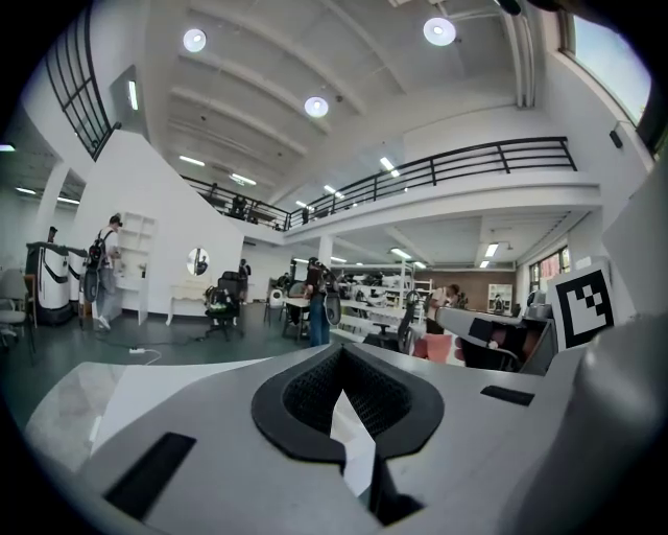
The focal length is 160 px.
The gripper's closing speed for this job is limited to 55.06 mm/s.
Which of pixel <300, 347> and pixel <304, 160> is at the front, depth-wise? Use a full sentence. Answer: Of pixel <300, 347> and pixel <304, 160>, the camera is closer to pixel <300, 347>.
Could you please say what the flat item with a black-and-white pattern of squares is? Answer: A square fiducial marker
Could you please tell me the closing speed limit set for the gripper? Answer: 55.06 mm/s
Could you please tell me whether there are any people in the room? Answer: Yes, there are people in the room.
How far off is the black railing seen at <469, 161> from whoever took this picture? Use a full sentence. Answer: The camera's distance to the black railing seen at <469, 161> comes out to 201 cm.
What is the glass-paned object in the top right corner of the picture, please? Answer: It is a window.
